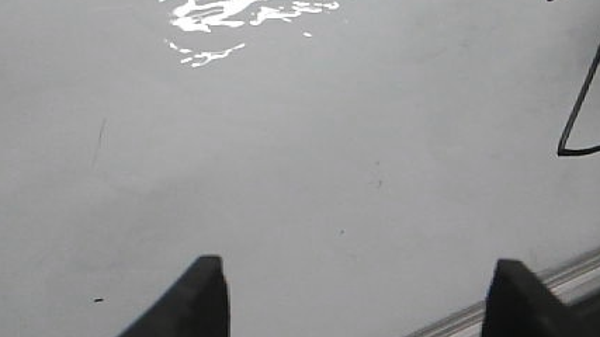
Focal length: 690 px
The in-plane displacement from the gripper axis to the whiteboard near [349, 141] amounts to 0.1 cm left and 4.0 cm down.
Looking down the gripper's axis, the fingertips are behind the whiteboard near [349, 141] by 16.5 cm.
